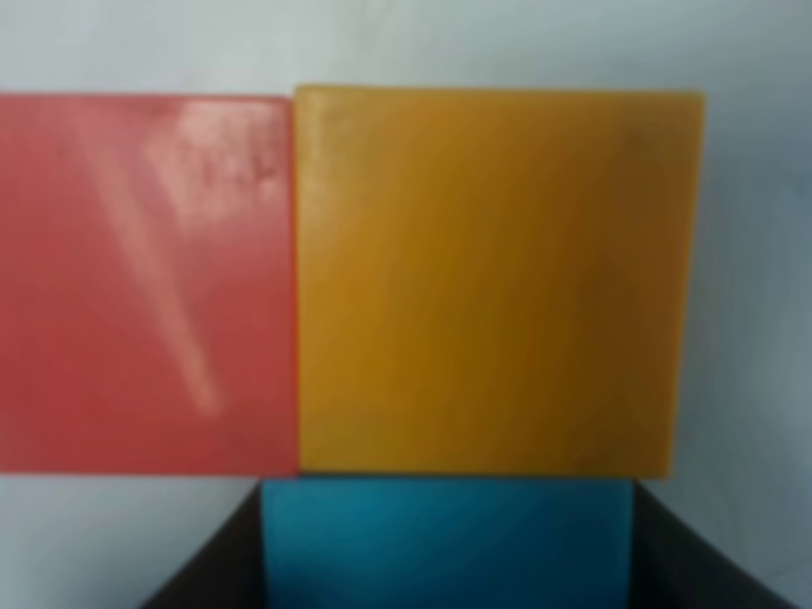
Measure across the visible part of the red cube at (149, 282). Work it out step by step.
Actual span ≈ 4.2 cm
Edges: (149, 95), (149, 473)
Apparent span = 473 - 95 = 378 px
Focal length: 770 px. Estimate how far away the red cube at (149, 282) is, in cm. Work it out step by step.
Depth = focal length × actual span / apparent span = 770 × 4.2 / 378 = 8.6 cm
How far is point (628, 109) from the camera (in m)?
0.079
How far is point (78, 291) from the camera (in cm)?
8.5
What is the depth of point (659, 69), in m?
0.112
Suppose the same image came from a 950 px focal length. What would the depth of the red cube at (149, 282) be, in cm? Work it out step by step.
Depth = focal length × actual span / apparent span = 950 × 4.2 / 378 = 10.6 cm
